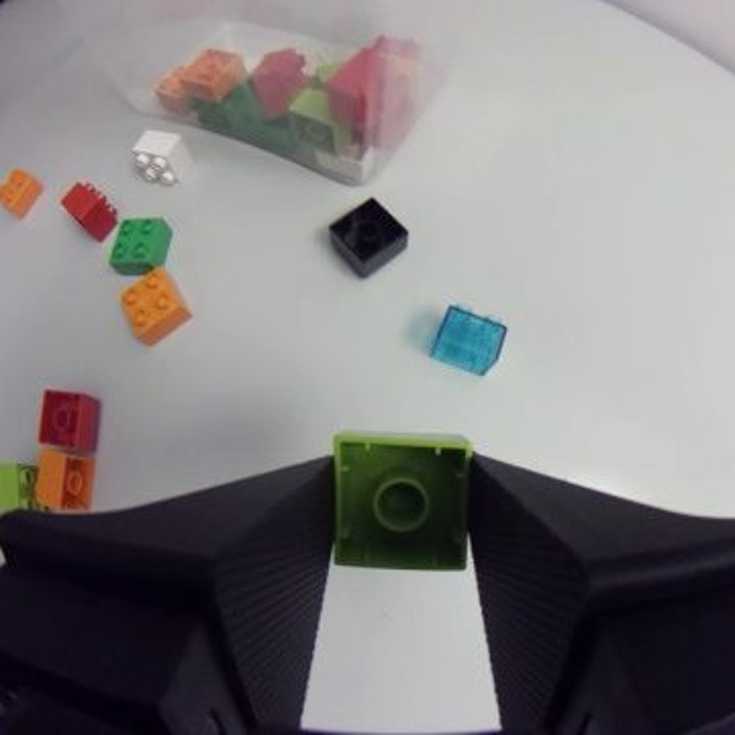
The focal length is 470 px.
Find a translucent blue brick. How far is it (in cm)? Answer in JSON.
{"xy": [470, 337], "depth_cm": 22.4}
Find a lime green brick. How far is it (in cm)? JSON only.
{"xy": [401, 470], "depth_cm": 9.8}
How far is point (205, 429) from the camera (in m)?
0.231
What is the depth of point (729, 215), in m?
0.300
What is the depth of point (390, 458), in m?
0.099
